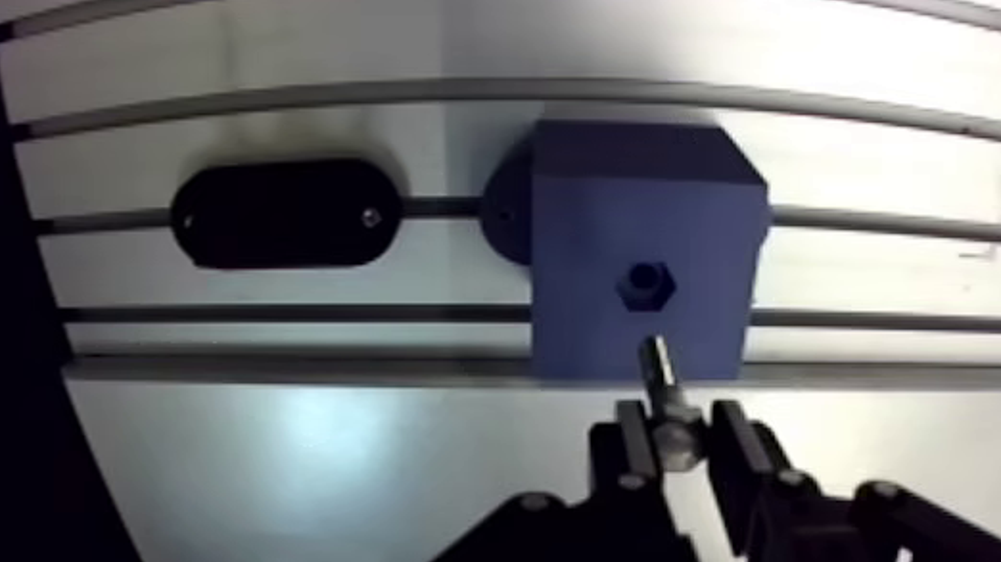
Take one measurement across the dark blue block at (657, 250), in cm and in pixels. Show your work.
Physical size ≈ 7.3 cm
Edge pixels: (534, 250), (758, 250)
Apparent size = 758 - 534 = 224 px
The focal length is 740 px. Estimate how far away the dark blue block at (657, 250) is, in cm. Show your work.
Depth = focal length · physical size / apparent size = 740 · 7.3 / 224 = 24.1 cm
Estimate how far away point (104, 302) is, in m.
0.319
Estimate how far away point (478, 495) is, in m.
0.370
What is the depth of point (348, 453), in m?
0.355
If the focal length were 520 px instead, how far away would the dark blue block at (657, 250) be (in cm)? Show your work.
Depth = focal length · physical size / apparent size = 520 · 7.3 / 224 = 16.9 cm
